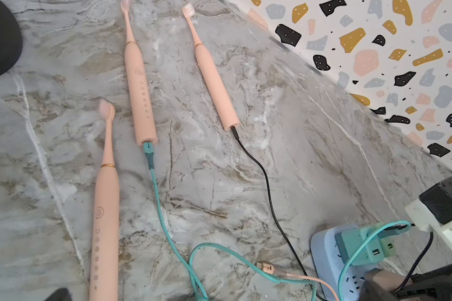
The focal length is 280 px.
Is the free toothbrush located at (103, 286) on the left or right of the gripper as seen in the photo?
1. left 2. right
=> 1
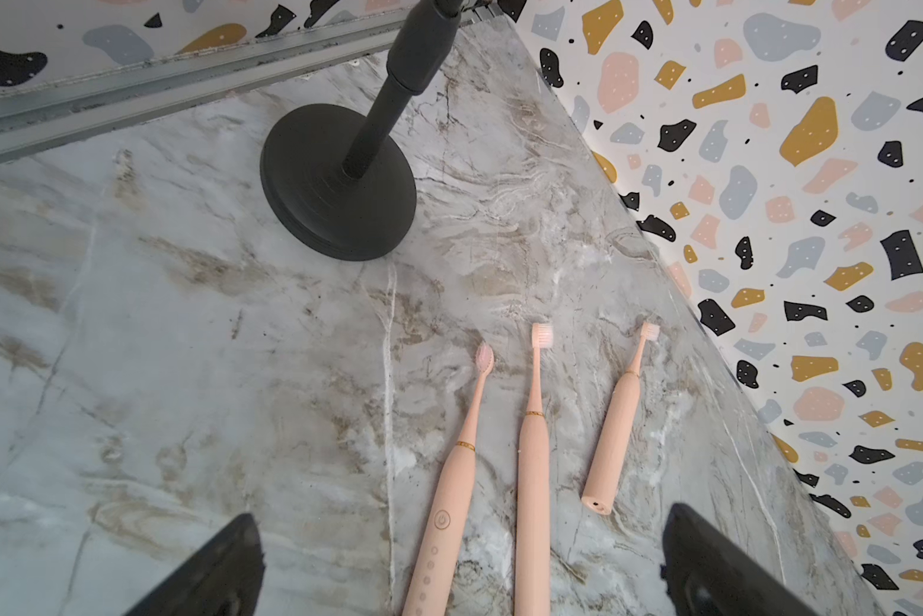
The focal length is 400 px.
Is the pink electric toothbrush located at (425, 605) on the left or right of the gripper as seen in the photo?
1. right 2. left
=> 2
